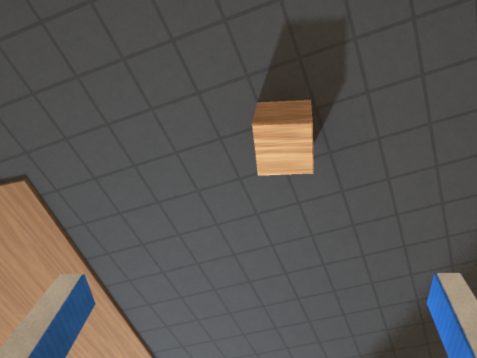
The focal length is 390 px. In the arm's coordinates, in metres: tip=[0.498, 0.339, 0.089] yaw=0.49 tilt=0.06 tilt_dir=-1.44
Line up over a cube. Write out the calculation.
Cube: at (283, 137)
Going straight down, the gripper lands at: (274, 145)
Gap right in the picture ≈ 0.005 m
Gap up in the picture ≈ 0.004 m
Picture right, in the arm's axes = (cos(yaw), sin(yaw)) = (cos(0.49), sin(0.49)) = (0.882, 0.471)
Picture up, in the arm's axes = (-sin(yaw), cos(yaw)) = (-0.471, 0.882)
Move = gap right × picture right + gap up × picture up = 0.005 × (0.882, 0.471) + 0.004 × (-0.471, 0.882) = (0.003, 0.006) m
Goal = tip + move = (0.498, 0.339) + (0.003, 0.006) = (0.501, 0.345) m
Distance to move = √(0.003² + 0.006²) = 0.007 m
Lined up before the move (within 0.02 m)? 0.007 < 0.02, so yes
